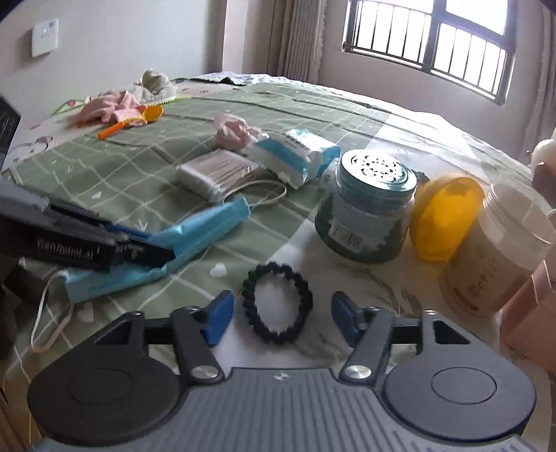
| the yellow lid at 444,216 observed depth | 19.9 centimetres. |
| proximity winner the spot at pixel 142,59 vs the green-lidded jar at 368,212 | The green-lidded jar at 368,212. |
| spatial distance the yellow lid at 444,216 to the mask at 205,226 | 20.6 centimetres. |
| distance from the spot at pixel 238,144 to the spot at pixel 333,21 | 208.8 centimetres. |
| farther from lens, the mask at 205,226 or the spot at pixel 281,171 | The spot at pixel 281,171. |
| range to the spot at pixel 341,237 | 20.0 centimetres. |
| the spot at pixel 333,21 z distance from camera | 154.1 centimetres. |
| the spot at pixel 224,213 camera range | 20.9 centimetres. |
